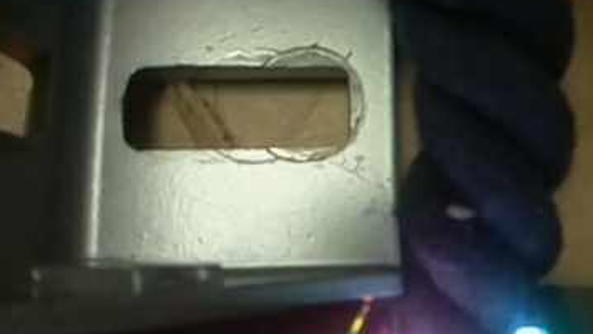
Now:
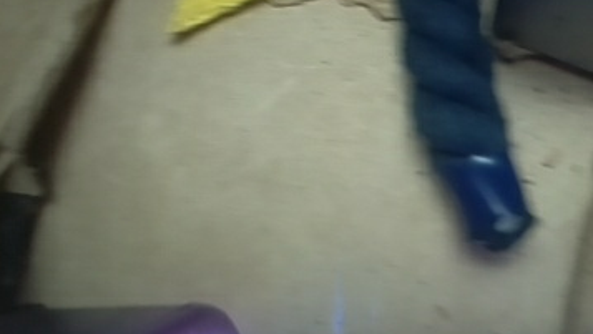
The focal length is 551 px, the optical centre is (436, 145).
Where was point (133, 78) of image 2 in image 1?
out of view
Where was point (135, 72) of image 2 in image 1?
out of view
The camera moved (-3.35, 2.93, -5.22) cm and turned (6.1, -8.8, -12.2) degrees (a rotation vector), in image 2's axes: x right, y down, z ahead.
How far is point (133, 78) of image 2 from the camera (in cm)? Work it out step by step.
Same point in image 1: out of view, so can't triangulate
Estimated depth ≈ 10.6 cm
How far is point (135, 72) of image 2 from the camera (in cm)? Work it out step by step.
Same point in image 1: out of view, so can't triangulate
Estimated depth ≈ 10.6 cm
